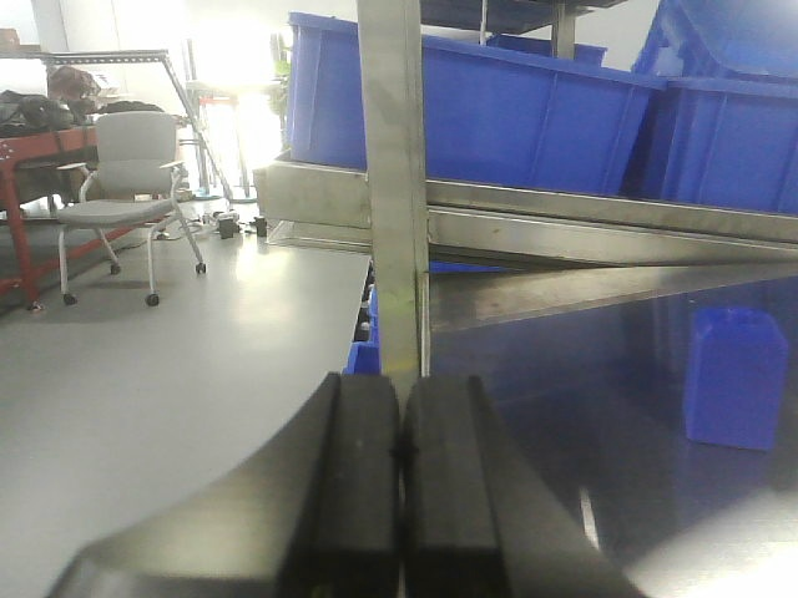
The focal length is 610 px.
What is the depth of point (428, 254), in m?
0.708
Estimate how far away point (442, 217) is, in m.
0.691
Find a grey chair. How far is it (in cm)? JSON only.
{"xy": [124, 176], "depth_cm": 297.9}
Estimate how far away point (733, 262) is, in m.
0.718
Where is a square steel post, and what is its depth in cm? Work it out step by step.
Location: (398, 188)
Edges: (369, 200), (425, 196)
Size in pixels = √((425 − 369)² + (200 − 196)²) = 56 px
Real size ≈ 6.2 cm
Distance from the camera = focal length × real size / size in pixels = 610 × 6.2 / 56 = 67.5 cm
